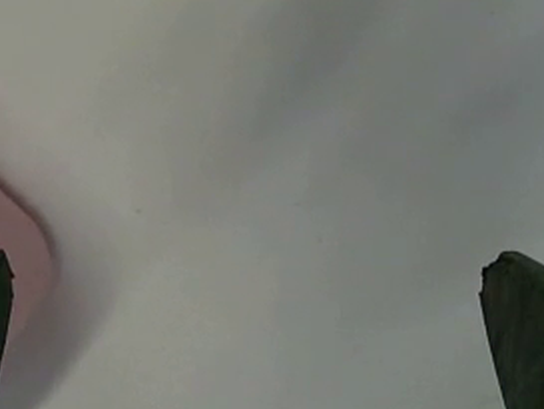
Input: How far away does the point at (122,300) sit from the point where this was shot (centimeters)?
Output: ~39.2 cm
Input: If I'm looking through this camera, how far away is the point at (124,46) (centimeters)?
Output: ~32.5 cm
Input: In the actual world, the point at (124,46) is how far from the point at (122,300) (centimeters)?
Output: ~13.2 cm
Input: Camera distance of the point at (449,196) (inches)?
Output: ~12.7 in
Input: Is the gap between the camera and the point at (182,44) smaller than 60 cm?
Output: Yes
